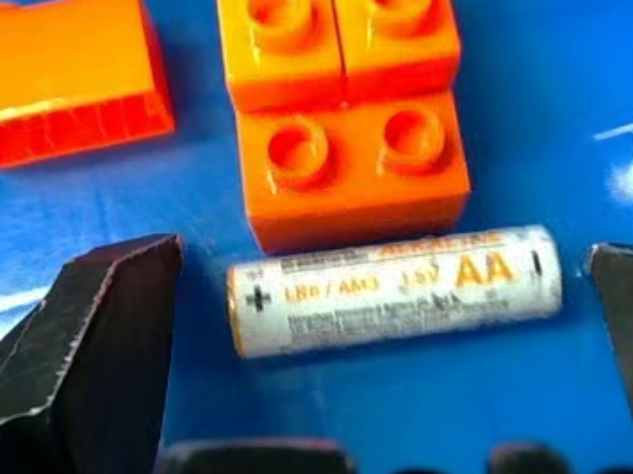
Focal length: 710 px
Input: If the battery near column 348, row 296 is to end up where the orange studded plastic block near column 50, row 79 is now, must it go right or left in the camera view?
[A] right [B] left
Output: B
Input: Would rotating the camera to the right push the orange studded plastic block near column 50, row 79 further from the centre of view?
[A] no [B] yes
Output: B
